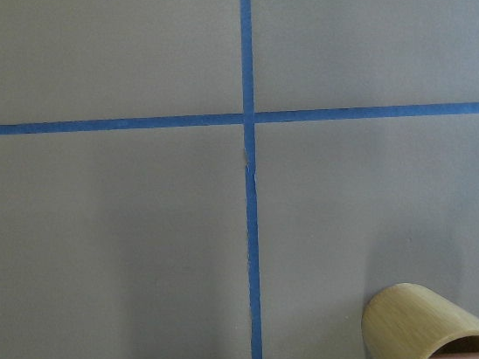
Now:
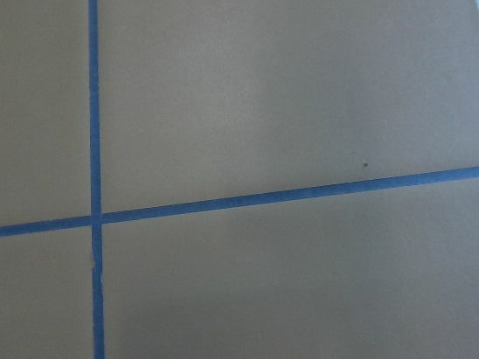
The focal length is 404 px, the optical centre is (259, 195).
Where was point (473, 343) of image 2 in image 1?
out of view
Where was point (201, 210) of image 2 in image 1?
[356, 117]
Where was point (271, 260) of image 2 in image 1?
[423, 172]
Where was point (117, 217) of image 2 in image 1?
[270, 118]
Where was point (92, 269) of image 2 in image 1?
[245, 167]
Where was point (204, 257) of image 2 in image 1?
[357, 164]
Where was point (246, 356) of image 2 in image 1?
[392, 259]
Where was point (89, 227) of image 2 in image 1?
[241, 125]
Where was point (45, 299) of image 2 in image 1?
[198, 192]
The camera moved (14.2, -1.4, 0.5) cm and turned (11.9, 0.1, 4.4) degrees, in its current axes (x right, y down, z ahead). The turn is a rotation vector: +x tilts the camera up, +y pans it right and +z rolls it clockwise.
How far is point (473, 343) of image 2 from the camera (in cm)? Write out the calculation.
Same point in image 1: out of view, so can't triangulate
Estimated depth ~ 34.4 cm
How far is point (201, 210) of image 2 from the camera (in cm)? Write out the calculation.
Same point in image 1: (356, 117)
Lens distortion: small
Corrected for the turn = (356, 117) rotated by (-11.9, -0.1, -4.4) degrees = (350, 195)
Parallax in x = 350 - 201 = 149 px
Pixels from centre = 350 - 259 = 91 px
Depth = (focal length * move right - pixels from centre * move ahead) / parallax = (404 * 14.2 - 91 * 0.5) / 149 = (5736.8 - 45.5) / 149 = 5691.3 / 149 = 38.2 cm
